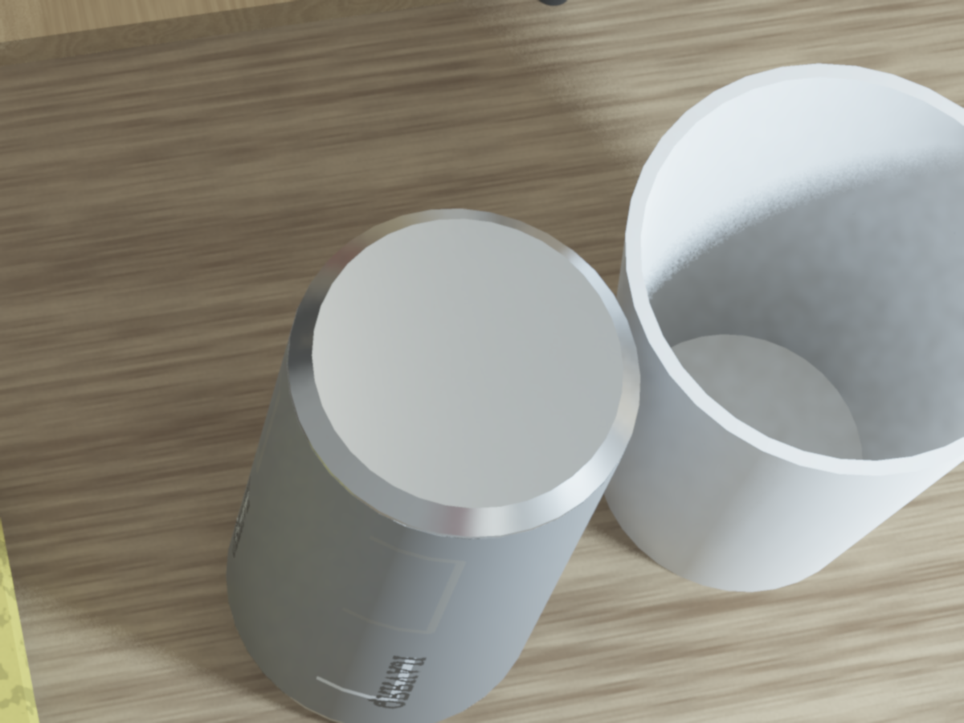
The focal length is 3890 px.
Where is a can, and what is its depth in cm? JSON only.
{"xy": [427, 464], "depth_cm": 70.6}
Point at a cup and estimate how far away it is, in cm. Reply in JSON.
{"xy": [792, 322], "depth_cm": 85.1}
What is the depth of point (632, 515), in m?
0.827
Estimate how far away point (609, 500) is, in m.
0.840
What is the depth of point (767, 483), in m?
0.758
